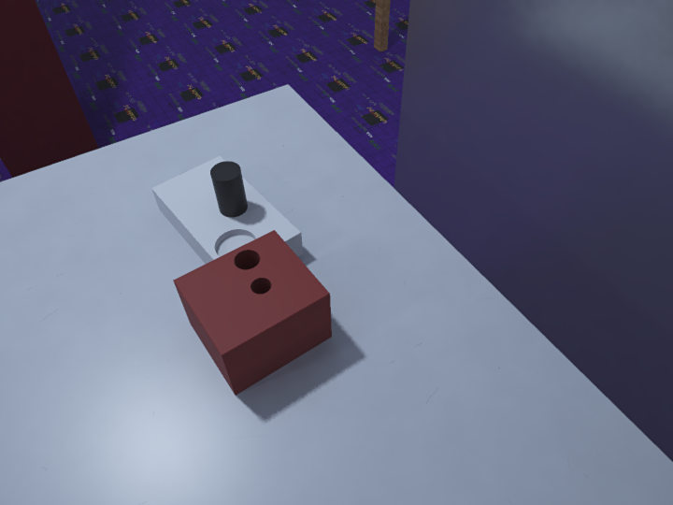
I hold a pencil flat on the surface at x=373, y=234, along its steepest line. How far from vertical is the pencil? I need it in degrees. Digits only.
90

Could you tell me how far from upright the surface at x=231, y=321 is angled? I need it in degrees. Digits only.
90

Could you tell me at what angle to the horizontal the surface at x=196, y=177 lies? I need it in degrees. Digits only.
0

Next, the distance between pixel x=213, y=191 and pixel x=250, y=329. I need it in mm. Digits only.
246

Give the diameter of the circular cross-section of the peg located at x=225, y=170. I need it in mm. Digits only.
35

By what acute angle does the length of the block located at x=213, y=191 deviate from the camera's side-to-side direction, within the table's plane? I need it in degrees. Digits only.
51

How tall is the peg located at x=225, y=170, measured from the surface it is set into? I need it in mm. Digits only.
58

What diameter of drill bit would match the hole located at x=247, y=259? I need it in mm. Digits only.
27

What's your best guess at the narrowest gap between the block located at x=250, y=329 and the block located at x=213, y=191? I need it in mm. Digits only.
5

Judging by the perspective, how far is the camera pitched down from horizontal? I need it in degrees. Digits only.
49

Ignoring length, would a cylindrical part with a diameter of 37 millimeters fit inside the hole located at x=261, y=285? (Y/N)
N.

